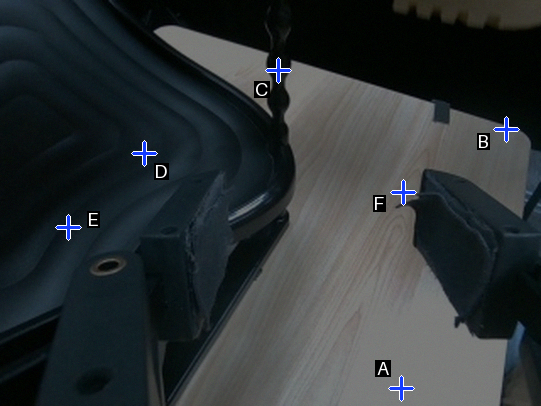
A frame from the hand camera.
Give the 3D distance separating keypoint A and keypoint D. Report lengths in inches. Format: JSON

{"answer_in": 10.1}

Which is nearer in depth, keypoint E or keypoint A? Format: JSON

{"answer": "keypoint E"}

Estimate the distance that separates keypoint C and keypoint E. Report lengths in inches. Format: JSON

{"answer_in": 6.2}

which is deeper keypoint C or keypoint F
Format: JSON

{"answer": "keypoint F"}

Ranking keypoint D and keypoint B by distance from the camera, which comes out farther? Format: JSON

{"answer": "keypoint B"}

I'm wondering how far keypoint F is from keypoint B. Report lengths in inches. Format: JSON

{"answer_in": 7.6}

